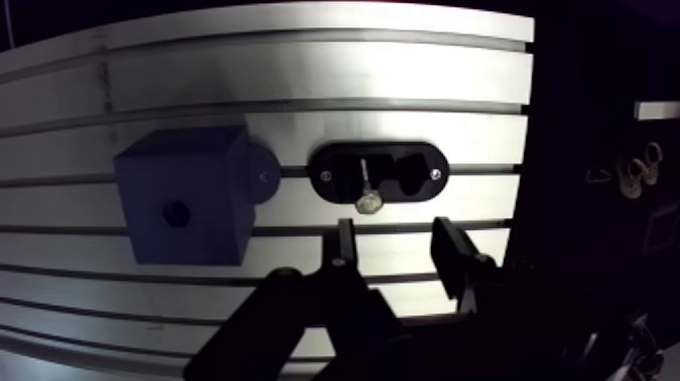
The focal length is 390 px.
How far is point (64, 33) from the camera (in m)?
0.237
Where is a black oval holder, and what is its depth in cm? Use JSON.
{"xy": [405, 172], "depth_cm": 25.6}
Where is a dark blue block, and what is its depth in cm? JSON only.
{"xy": [182, 198], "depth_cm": 21.9}
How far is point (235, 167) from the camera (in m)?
0.230
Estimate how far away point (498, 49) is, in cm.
25.6
